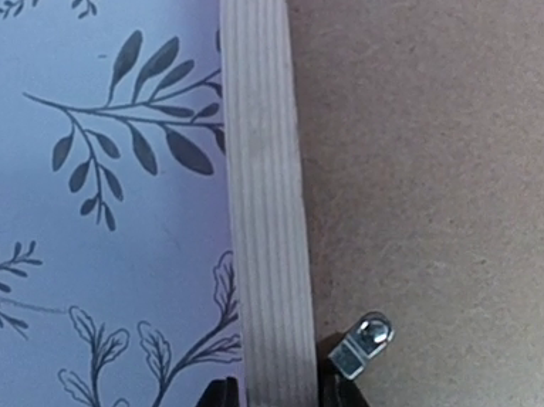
<question>What's the depth to point [131, 387], in centimeters? Number only.</question>
<answer>10.8</answer>
<question>Work out how far point [531, 193] is from the camera's viewpoint. (Unit: centimeters) Number only.</question>
<answer>11.2</answer>
<question>how far away is the pale rail at [256, 148] from the camera in this shot
(Unit: centimeters) Number only.</question>
<answer>10.3</answer>
<question>What's the distance to point [229, 272] from the camera position, in centimeters? Number only.</question>
<answer>11.0</answer>
<question>From the camera, how far is point [496, 10], in centimeters? Number only.</question>
<answer>11.3</answer>
<question>Guess how far the metal clip at [361, 343] is from the lens. (Unit: centimeters) Number only.</question>
<answer>10.7</answer>
